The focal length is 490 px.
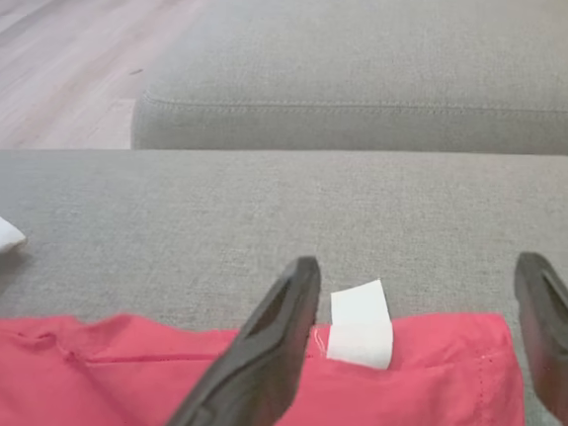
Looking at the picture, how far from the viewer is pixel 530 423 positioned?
0.17 m

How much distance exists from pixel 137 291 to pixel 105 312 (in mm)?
17

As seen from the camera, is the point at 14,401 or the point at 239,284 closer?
the point at 14,401

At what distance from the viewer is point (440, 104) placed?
457 mm

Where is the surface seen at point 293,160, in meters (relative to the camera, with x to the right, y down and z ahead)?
(0.008, -0.038, 0.365)

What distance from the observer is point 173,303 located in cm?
24.9

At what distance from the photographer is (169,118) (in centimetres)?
53.3

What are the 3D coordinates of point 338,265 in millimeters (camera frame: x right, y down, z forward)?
(28, 27, 253)

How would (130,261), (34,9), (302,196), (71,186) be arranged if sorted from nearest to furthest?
(130,261) → (302,196) → (71,186) → (34,9)

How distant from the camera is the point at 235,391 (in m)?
0.08

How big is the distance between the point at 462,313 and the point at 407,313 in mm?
31

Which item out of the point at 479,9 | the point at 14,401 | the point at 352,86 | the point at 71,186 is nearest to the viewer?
the point at 14,401

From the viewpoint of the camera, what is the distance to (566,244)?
242 millimetres

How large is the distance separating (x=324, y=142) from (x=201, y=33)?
0.22m

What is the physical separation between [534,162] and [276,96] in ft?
0.88

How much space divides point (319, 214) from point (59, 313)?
0.446ft

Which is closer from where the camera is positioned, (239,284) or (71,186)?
(239,284)

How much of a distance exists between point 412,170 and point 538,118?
0.648 feet

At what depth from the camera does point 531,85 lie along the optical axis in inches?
17.43

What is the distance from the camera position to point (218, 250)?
276mm

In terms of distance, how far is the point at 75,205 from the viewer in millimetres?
334

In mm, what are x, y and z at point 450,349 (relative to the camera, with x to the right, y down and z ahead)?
(65, 54, 183)

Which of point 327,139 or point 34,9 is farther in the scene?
point 34,9
